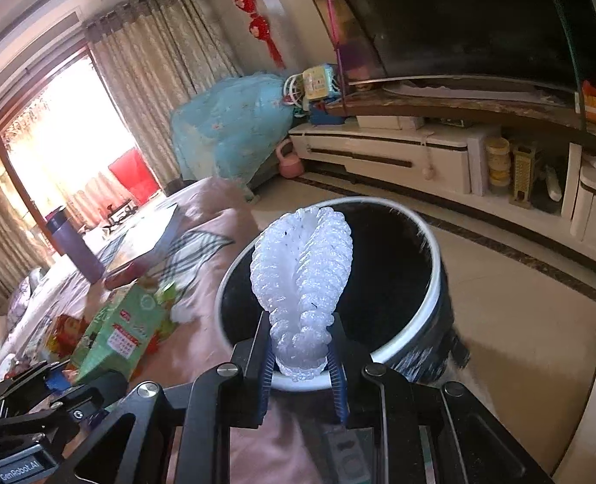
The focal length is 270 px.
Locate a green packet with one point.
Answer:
[124, 334]

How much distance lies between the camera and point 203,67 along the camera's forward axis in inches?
79.62

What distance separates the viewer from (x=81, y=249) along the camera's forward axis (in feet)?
1.566

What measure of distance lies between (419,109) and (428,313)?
2.909 ft

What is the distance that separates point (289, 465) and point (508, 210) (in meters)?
0.937

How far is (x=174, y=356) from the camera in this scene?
0.768 feet

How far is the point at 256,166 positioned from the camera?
64.61 inches

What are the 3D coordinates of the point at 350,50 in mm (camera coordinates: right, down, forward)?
(261, -958, 1054)

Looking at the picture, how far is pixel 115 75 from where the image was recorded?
1590mm

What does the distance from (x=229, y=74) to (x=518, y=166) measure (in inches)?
98.48

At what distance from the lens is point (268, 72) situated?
1.910 meters

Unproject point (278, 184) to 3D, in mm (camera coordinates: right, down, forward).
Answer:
(-135, -394, 1788)

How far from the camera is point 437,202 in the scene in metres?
0.991

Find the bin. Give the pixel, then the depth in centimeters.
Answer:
[430,300], 15.4 centimeters

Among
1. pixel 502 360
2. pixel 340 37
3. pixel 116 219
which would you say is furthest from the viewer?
pixel 116 219

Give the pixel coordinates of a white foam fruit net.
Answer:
(303, 283)

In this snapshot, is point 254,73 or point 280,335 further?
point 254,73

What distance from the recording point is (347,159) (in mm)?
1300

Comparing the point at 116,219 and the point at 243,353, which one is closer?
the point at 243,353

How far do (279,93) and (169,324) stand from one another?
164.8cm
